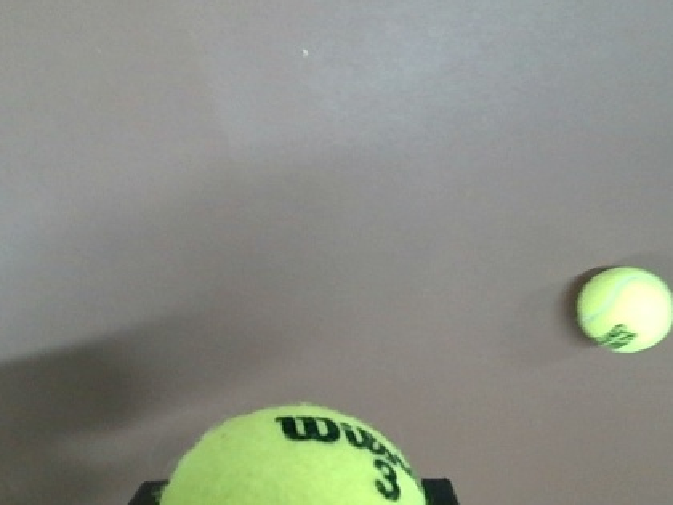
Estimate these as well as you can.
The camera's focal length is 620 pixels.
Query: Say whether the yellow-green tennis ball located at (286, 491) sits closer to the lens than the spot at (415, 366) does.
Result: yes
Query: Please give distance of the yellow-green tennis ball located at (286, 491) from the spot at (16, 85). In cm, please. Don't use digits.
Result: forty-six centimetres
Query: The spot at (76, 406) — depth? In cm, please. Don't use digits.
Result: fifty-two centimetres
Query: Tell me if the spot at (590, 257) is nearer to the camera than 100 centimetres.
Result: yes
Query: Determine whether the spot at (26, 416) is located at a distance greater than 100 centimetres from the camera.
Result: no
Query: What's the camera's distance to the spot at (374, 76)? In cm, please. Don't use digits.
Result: forty-eight centimetres
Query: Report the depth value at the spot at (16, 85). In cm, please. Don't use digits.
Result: forty-seven centimetres
